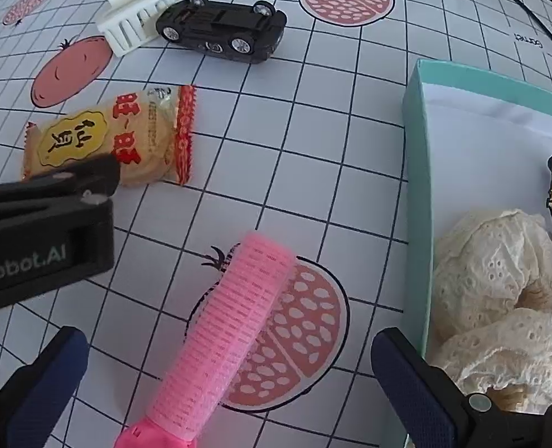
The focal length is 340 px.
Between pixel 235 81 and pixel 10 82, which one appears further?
pixel 10 82

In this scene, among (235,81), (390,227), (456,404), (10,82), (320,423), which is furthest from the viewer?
(10,82)

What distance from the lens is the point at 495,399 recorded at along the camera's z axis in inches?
3.80

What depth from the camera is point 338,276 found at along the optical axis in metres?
0.14

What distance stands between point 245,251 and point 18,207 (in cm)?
7.8

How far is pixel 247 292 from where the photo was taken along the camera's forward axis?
4.65 inches

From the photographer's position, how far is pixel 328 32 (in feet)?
0.60

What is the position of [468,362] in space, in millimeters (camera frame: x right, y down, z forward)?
(61, 42, 88)

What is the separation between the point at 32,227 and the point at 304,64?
0.533 feet

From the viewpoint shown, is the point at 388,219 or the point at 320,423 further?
the point at 388,219

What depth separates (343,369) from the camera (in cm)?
13.1

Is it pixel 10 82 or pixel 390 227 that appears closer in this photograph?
pixel 390 227

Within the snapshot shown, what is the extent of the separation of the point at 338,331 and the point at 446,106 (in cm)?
12.5

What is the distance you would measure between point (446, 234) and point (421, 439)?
0.08m

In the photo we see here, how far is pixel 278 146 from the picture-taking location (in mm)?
162

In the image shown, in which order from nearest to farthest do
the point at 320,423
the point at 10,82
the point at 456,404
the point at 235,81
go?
the point at 456,404, the point at 320,423, the point at 235,81, the point at 10,82

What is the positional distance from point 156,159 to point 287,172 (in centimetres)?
6.0

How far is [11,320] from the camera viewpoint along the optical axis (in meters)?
0.14

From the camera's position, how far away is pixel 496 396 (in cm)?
9.6

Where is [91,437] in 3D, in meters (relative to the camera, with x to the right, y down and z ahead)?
(-0.085, 0.104, 0.124)

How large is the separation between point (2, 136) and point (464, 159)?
0.957ft

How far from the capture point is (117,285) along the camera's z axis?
0.15 metres

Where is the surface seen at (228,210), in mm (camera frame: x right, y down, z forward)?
(-21, -6, 154)
